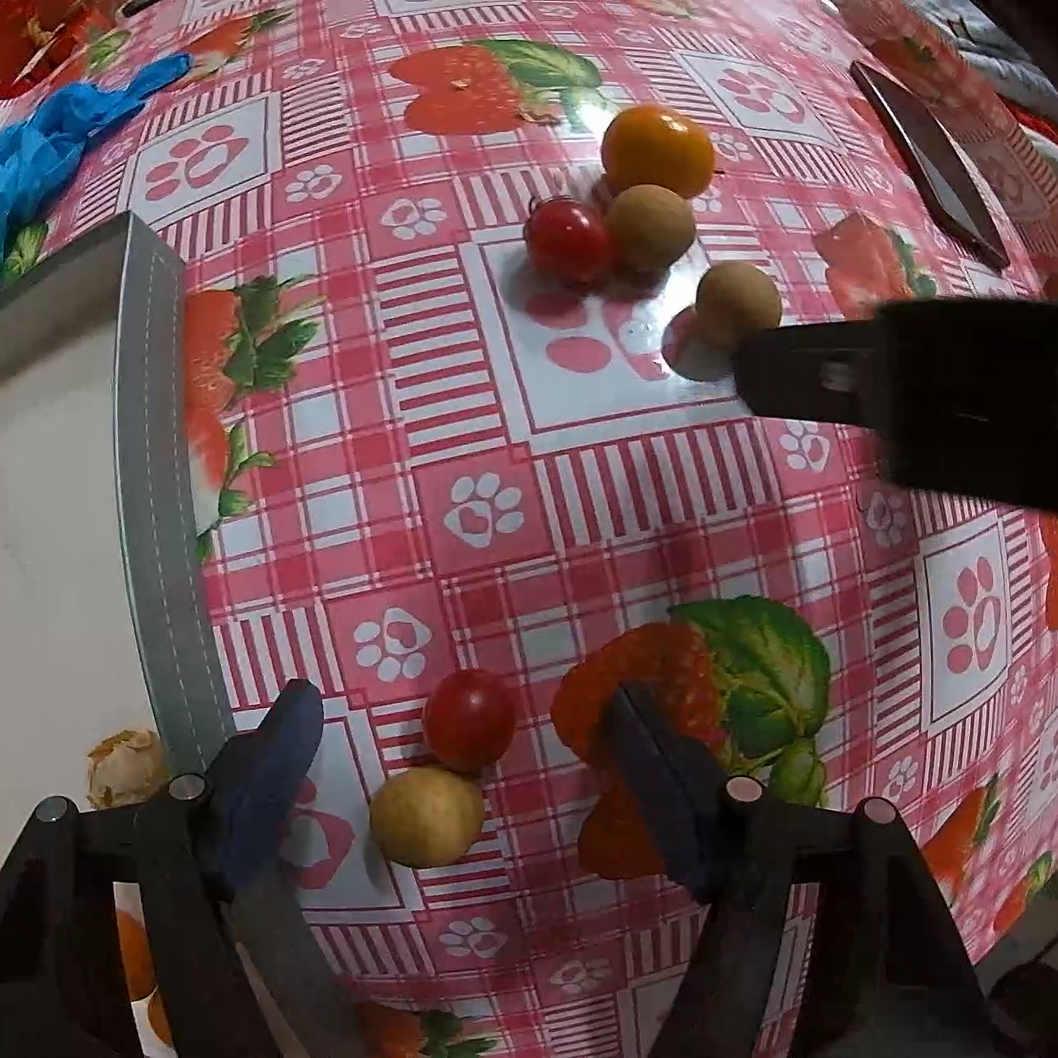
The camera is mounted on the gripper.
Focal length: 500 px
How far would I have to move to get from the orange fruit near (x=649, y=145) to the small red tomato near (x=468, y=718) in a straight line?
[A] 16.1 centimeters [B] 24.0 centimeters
A
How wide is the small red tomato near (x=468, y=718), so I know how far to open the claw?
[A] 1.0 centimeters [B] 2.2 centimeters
B
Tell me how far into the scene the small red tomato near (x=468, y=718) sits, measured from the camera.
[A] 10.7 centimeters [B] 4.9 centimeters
A
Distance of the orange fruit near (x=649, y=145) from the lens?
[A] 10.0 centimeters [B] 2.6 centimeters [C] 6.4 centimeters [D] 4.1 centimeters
A
